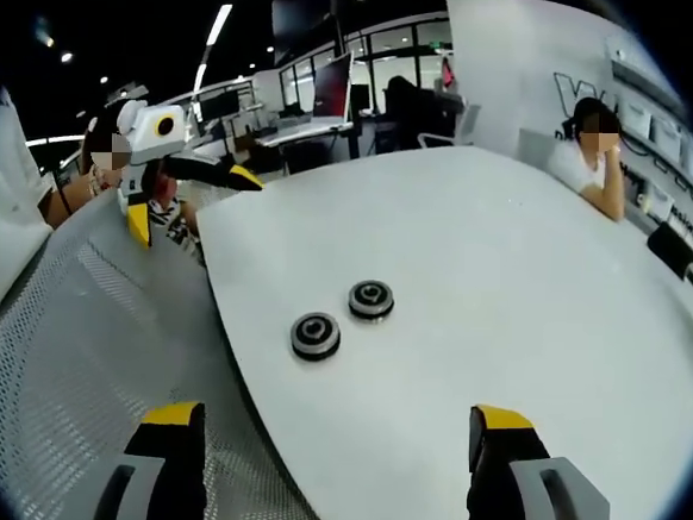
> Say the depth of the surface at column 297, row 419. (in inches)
Looks like 6.2 inches.
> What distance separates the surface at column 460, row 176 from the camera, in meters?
Roughly 0.589 meters.
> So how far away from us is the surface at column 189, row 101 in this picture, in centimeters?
That's 341.9 centimeters.
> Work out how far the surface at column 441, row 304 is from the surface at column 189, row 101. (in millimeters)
roughly 5390 millimeters
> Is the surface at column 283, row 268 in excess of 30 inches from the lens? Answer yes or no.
No.
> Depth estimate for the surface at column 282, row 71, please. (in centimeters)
Somewhere near 387.3 centimeters.
